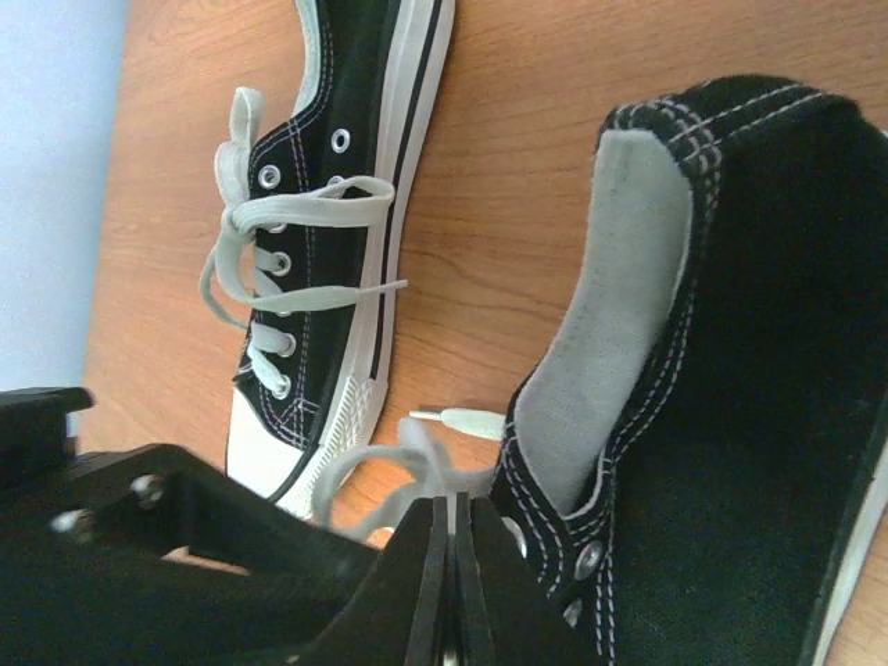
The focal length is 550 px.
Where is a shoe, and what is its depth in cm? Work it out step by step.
Pixel: (315, 193)
Edges: (222, 230), (397, 262)
Span in pixels = sqrt((397 - 222)^2 + (262 - 230)^2) = 178 px
Actual span: about 6.9 cm
Depth = focal length * actual span / span in pixels = 550 * 6.9 / 178 = 21.3 cm
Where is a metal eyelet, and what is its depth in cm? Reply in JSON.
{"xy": [269, 174], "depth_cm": 21.8}
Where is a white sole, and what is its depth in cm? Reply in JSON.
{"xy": [358, 396], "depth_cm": 21.9}
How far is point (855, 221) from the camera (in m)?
0.09
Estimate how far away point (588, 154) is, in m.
0.17
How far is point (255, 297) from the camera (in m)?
0.22
